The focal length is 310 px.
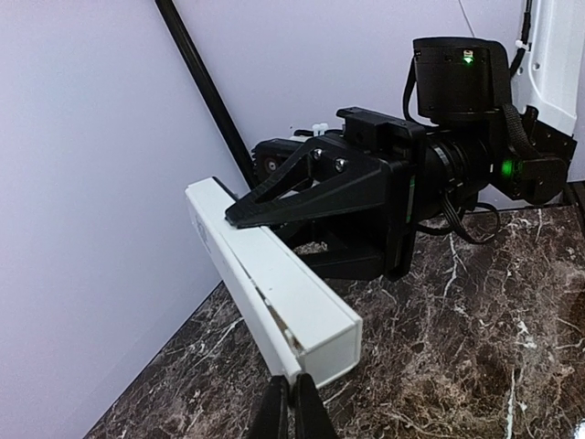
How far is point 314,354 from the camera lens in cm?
8.9

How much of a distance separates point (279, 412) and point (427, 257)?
0.467 m

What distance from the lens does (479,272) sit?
1.284 ft

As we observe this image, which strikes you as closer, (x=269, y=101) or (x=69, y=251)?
(x=69, y=251)

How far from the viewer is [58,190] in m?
0.469

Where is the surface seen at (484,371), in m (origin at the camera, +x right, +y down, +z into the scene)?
(0.220, 0.166, 0.268)

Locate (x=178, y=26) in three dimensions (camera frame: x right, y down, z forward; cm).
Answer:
(-27.2, -49.8, 66.6)

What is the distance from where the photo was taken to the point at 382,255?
0.169 m

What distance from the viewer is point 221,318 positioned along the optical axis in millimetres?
576

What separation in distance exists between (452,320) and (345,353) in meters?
0.332

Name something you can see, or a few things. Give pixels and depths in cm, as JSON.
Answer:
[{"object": "remote", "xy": [283, 283], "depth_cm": 11.0}]

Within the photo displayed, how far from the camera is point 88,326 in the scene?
0.484m

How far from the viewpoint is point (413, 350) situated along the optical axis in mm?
343

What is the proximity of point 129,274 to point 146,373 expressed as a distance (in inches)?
7.78

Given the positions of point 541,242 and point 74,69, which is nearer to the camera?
point 541,242

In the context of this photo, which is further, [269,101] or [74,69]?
[269,101]

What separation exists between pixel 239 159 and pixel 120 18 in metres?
0.482

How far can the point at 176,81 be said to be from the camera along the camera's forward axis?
687mm
